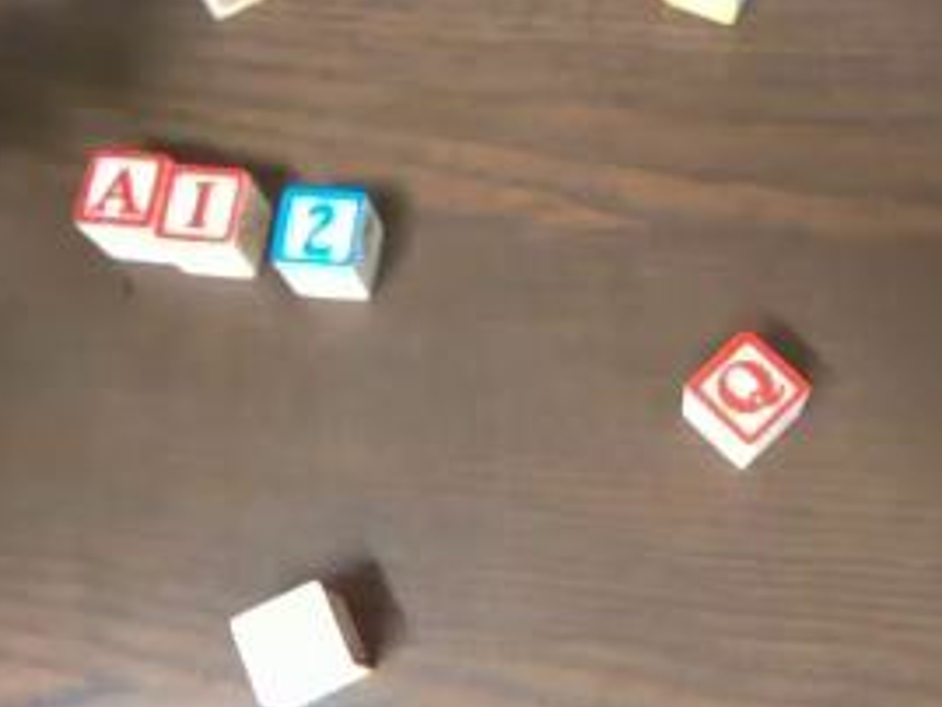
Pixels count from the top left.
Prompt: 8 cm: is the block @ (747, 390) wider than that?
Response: no

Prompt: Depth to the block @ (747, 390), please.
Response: 37.2 cm

